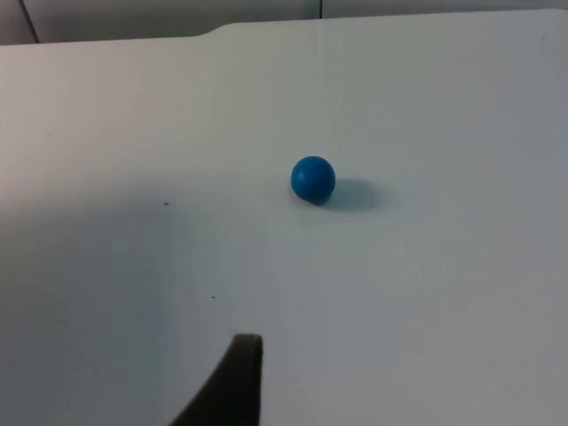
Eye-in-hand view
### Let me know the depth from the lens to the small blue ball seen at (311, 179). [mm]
488mm

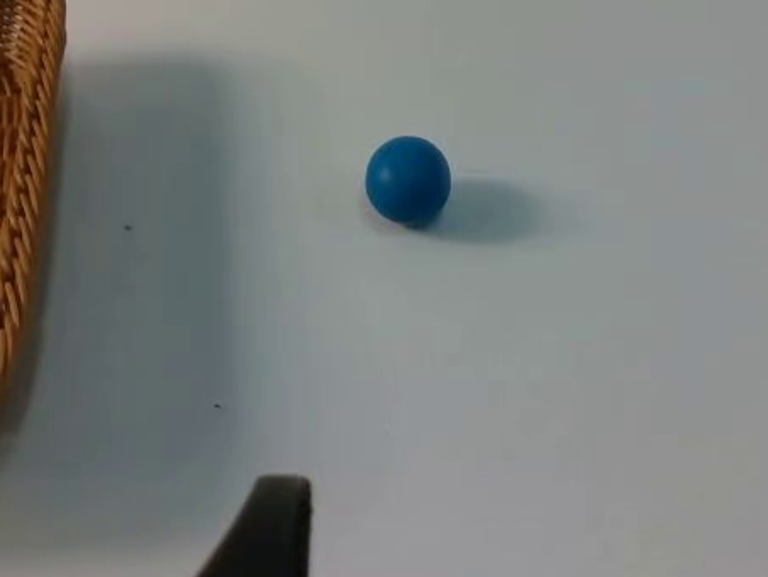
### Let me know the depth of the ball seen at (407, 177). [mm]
488mm

